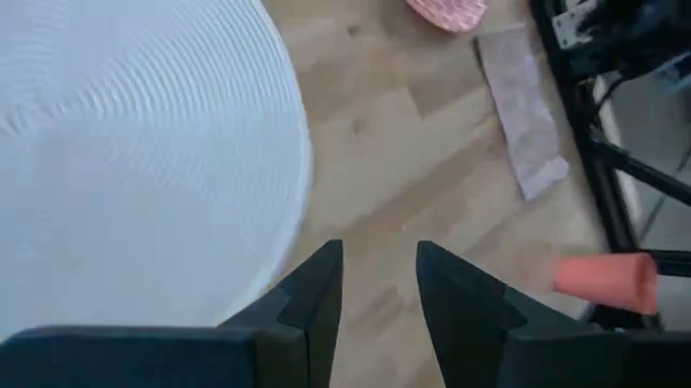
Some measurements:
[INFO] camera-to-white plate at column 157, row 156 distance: 9.8 inches
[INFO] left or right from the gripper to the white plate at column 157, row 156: Left
